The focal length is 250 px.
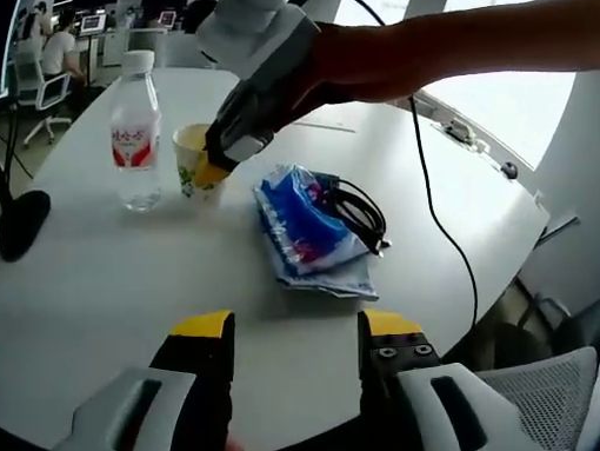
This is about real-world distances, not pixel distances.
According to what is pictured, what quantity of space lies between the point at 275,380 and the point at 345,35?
25.6 centimetres

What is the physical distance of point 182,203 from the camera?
0.906 feet

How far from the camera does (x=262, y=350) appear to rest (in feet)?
0.603

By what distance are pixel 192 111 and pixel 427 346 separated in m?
0.586

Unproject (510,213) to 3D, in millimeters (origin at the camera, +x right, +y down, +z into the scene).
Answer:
(737, -23, 641)

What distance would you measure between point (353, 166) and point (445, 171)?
16.26 inches

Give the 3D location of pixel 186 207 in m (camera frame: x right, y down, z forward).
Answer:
(-0.134, -0.019, 0.272)

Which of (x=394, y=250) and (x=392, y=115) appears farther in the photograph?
(x=392, y=115)

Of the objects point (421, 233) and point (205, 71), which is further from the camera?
point (205, 71)

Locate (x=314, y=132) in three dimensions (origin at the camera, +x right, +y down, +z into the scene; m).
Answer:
(0.036, -0.222, 0.567)

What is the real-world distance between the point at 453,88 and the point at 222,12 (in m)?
3.025

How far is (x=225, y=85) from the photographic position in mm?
707

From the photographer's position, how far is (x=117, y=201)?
241mm

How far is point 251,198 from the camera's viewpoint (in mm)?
320

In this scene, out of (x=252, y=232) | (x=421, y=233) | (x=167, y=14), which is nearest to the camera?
(x=252, y=232)

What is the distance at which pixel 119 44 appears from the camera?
276.9 centimetres

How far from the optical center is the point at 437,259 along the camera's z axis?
1.102 ft

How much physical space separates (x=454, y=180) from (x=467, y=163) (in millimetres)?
435

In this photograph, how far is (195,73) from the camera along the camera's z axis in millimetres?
772

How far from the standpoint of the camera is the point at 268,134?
18.3 cm

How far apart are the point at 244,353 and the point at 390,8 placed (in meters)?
4.223

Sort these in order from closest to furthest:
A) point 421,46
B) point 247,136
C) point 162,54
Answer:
1. point 421,46
2. point 247,136
3. point 162,54

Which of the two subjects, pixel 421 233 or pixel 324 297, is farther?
pixel 421 233
